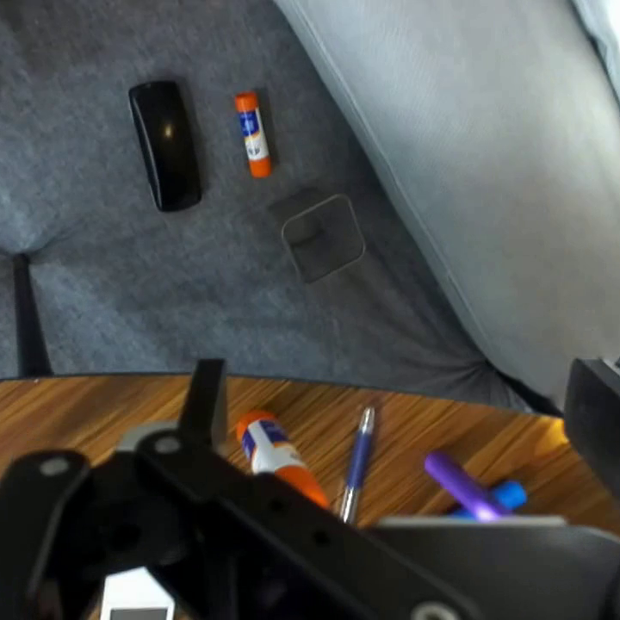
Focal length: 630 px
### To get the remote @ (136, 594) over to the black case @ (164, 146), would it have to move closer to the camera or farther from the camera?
farther

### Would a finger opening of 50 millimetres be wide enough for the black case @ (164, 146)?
nope

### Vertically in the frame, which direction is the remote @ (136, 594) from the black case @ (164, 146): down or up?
down

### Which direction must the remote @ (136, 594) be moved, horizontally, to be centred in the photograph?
right

